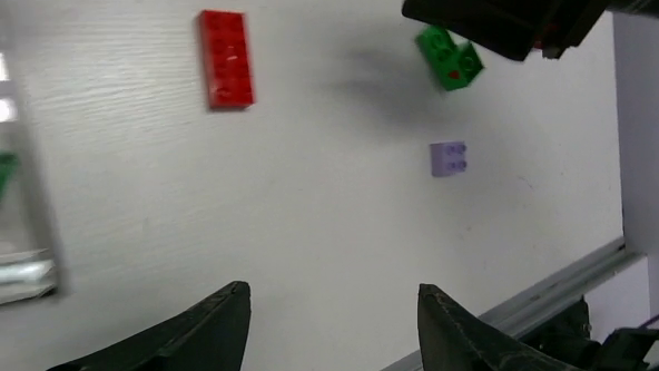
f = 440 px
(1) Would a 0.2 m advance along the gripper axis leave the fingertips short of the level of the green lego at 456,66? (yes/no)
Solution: yes
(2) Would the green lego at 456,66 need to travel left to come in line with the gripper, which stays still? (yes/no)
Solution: yes
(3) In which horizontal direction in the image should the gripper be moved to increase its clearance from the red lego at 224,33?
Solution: right
